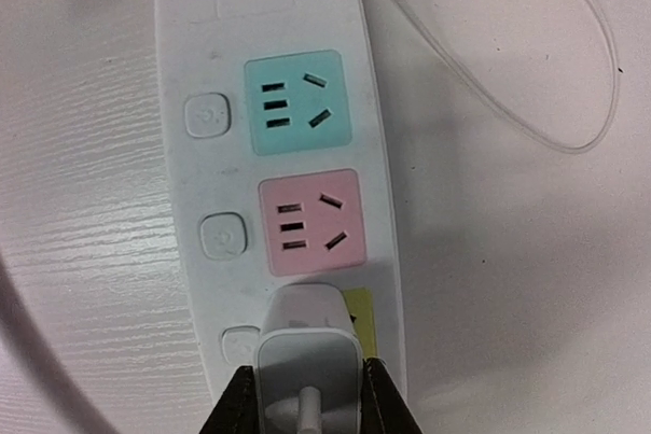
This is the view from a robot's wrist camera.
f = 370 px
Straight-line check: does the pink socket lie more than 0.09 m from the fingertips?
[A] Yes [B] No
B
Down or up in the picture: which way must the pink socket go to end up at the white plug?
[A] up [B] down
B
